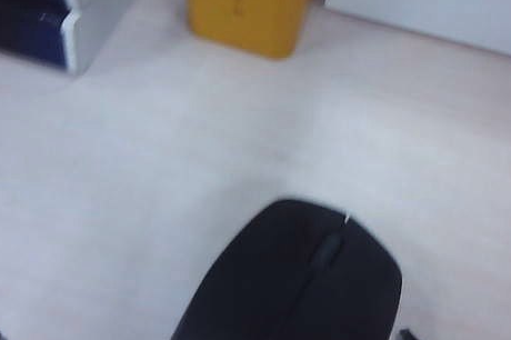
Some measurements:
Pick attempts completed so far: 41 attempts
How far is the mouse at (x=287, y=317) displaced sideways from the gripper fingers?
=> Right: 2.0 centimeters
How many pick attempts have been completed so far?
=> 41 attempts
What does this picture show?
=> A black computer mouse lies on a pale surface, with a yellow object and a dark blue and white object partly visible at the top.
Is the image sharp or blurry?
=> Rather blurry
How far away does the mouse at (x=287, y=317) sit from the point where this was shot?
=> 15.7 centimeters
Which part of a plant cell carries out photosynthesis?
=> The chloroplast
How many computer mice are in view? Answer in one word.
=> One
